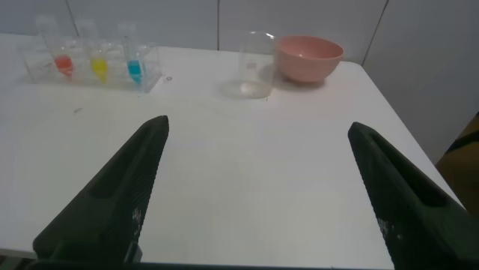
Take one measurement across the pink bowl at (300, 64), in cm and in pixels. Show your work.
True span ≈ 13.0 cm
Edge pixels: (275, 59), (341, 59)
Apparent span = 341 - 275 = 66 px
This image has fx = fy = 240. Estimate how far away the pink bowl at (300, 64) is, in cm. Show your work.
Distance = focal length * true span / apparent span = 240 * 13.0 / 66 = 47.3 cm
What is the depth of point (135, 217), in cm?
8.4
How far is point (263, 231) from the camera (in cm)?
26.7
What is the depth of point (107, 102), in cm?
44.6
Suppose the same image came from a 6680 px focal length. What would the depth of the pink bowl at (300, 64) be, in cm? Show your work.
Distance = focal length * true span / apparent span = 6680 * 13.0 / 66 = 1315.8 cm
